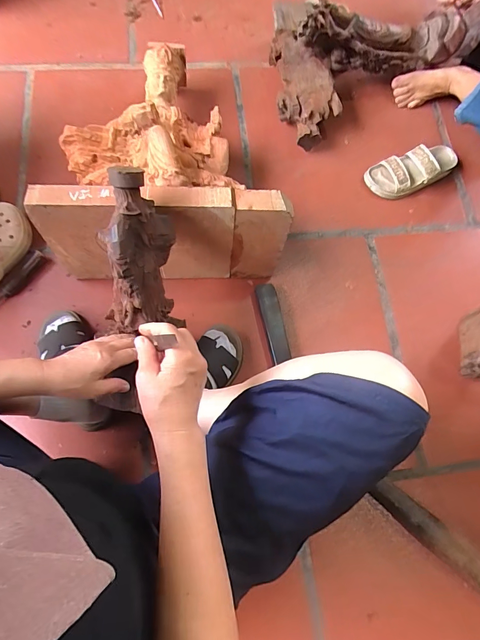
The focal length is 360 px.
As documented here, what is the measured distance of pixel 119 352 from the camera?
1.649ft

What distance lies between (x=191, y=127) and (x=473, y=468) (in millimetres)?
926

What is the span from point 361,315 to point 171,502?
58.5 cm

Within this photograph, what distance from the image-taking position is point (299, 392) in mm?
378

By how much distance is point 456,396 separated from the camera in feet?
2.376

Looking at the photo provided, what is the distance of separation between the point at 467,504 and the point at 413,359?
28.2cm

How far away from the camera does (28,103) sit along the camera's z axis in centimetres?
85.2

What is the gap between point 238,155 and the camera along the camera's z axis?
907mm

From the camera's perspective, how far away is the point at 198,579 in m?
0.291

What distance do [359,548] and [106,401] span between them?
512 mm

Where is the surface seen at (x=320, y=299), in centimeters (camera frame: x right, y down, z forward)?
(17.6, -4.5, 78.2)

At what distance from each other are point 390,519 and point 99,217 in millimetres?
733

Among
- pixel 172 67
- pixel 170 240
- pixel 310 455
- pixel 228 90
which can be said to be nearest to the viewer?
pixel 310 455

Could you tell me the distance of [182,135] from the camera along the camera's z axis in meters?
0.795

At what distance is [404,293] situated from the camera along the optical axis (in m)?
0.801

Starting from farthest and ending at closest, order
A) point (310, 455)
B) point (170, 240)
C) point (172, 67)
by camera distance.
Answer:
point (172, 67)
point (170, 240)
point (310, 455)

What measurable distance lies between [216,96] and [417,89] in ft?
1.683

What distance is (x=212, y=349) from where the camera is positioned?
26.45 inches

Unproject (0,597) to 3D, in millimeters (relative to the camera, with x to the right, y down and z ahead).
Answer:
(-95, 110, 143)

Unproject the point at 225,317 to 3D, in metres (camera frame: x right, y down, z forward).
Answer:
(-0.030, -0.005, 0.768)

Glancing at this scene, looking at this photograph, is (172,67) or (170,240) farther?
(172,67)

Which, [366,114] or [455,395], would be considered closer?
[455,395]
